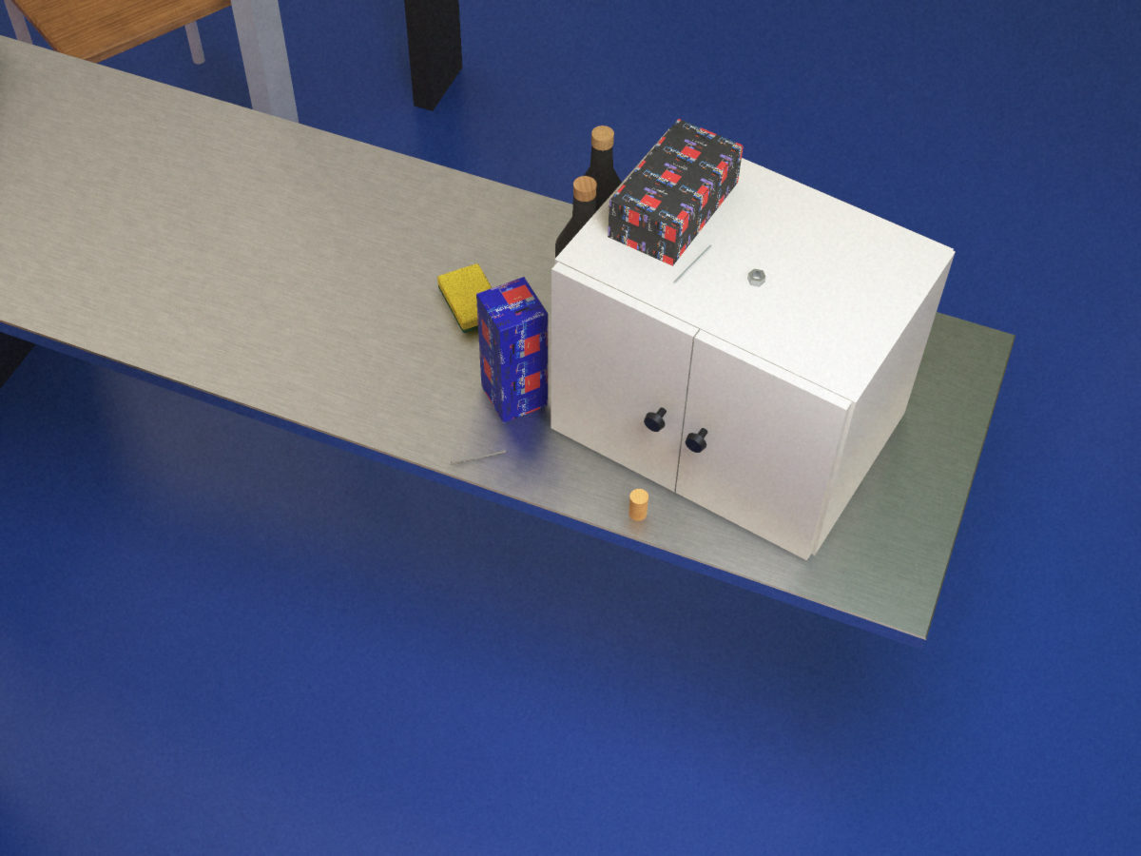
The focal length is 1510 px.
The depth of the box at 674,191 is 6.0 ft.
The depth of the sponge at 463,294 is 7.3 ft.
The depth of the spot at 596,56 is 12.0 ft.
